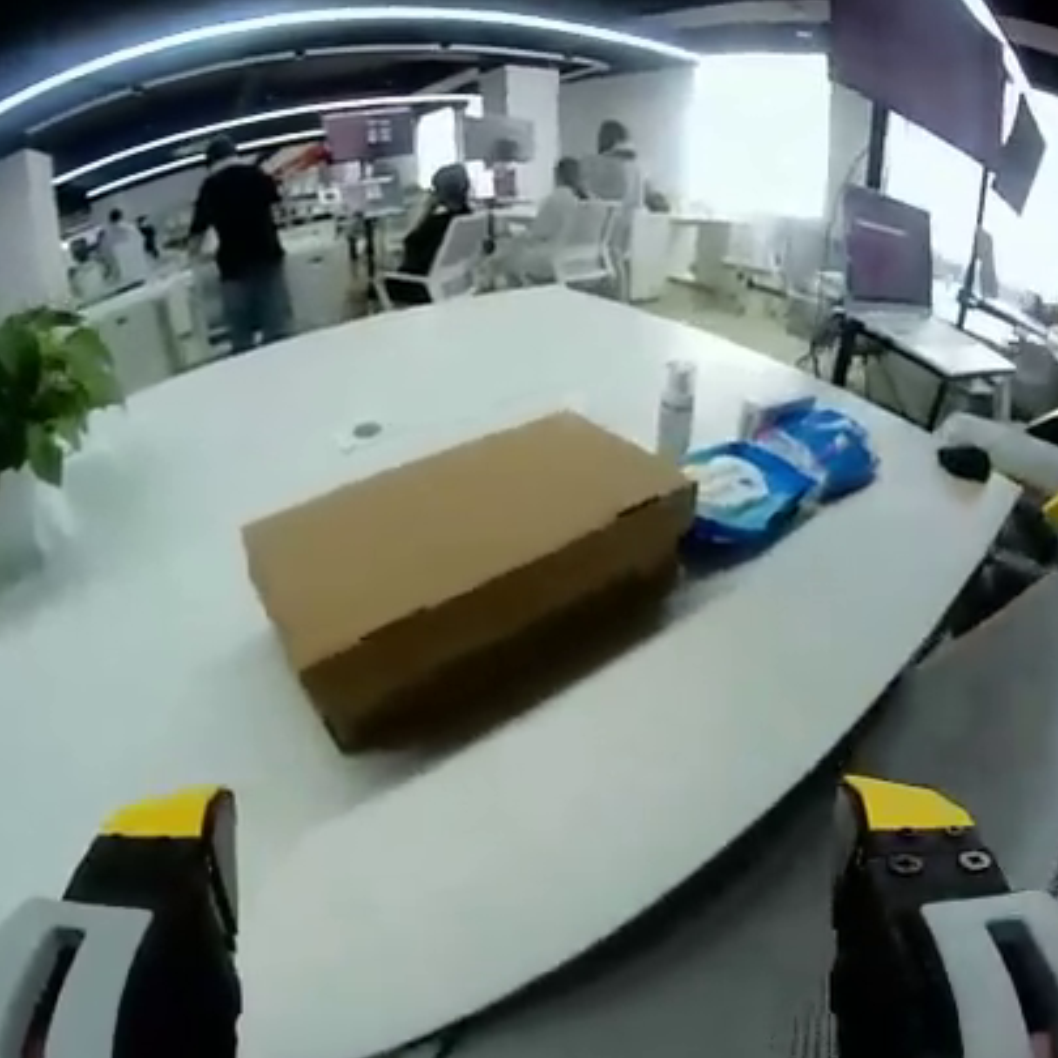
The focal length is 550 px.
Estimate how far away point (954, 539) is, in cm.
48.6
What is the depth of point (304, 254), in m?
2.60
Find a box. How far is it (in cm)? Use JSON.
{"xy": [445, 573], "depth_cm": 31.9}
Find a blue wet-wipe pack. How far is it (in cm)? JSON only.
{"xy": [805, 461], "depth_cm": 53.0}
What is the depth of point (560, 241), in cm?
283.8
